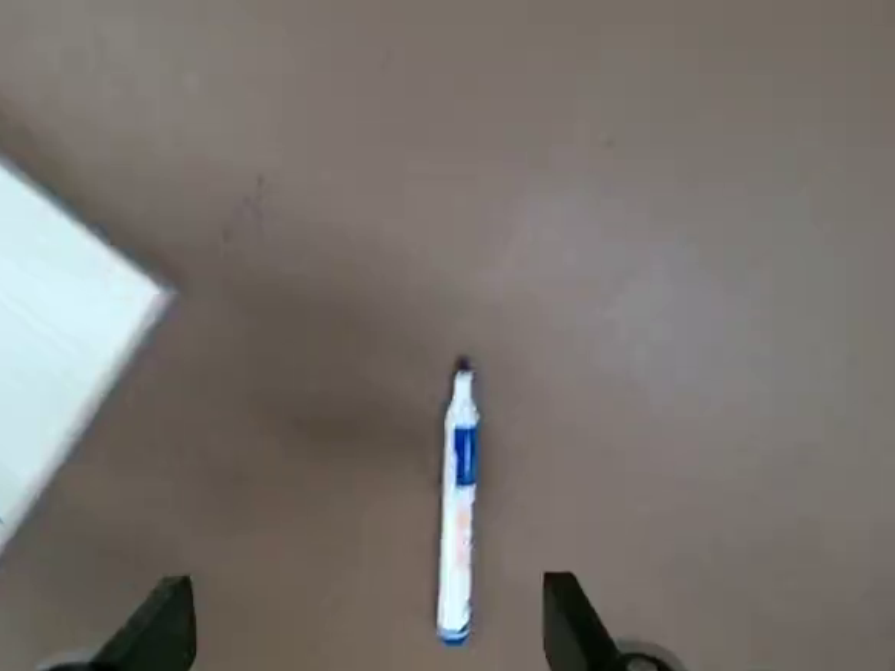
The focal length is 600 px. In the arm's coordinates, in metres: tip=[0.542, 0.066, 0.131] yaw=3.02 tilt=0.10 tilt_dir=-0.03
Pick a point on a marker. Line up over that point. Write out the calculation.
Marker: at (455, 504)
Going straight down, the gripper lands at: (416, 452)
Offset right in the image ≈ 0.019 m
Offset up in the image ≈ -0.021 m
Image right, in the arm's axes = (cos(yaw), sin(yaw)) = (cos(3.02), sin(3.02)) = (-0.993, 0.121)
Image up, in the arm's axes = (-sin(yaw), cos(yaw)) = (-0.121, -0.993)
Move = offset right · image right + offset up · image up = 0.019 · (-0.993, 0.121) + (-0.021) · (-0.121, -0.993) = (-0.016, 0.023) m
New position = tip + move = (0.542, 0.066) + (-0.016, 0.023) = (0.526, 0.089) m
Length of the move = √((-0.016)² + 0.023²) = 0.028 m
Lined up already (within 0.02 m)? 0.028 ≥ 0.02, so no
